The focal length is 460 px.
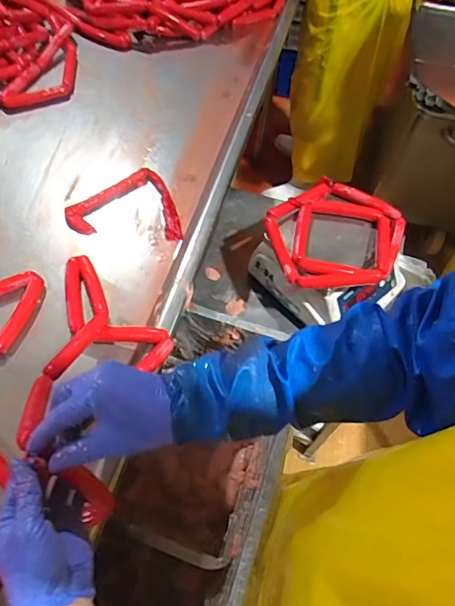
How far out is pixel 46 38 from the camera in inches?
44.40

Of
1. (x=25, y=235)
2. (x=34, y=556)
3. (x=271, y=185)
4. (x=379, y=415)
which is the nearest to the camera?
(x=34, y=556)

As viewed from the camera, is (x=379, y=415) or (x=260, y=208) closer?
(x=379, y=415)

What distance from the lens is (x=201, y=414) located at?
1.359ft

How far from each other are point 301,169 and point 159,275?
4.412ft

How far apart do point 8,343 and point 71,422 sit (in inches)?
14.00

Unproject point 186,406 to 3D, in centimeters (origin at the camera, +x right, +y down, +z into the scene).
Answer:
(-3.8, 9.5, 41.9)

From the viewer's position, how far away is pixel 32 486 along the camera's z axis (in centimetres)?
41.4

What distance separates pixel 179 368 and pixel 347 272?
0.461 m

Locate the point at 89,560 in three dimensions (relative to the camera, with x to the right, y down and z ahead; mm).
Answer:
(-127, 236, 420)

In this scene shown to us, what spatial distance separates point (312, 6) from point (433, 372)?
1501mm

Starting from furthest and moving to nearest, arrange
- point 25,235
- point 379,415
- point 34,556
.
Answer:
point 25,235 → point 379,415 → point 34,556

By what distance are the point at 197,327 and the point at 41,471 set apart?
1.564 ft

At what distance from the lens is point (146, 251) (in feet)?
2.708

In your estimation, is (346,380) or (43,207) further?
(43,207)

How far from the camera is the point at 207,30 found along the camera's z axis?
137.1 cm

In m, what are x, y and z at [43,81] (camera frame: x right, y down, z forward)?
(-0.427, -0.513, 1.065)

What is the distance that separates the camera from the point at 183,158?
0.991 m

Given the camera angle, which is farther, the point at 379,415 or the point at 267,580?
the point at 267,580

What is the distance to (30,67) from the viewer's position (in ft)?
3.568

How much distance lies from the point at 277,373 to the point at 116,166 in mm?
664

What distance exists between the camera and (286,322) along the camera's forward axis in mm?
943

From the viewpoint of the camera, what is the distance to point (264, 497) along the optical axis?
68.2 cm
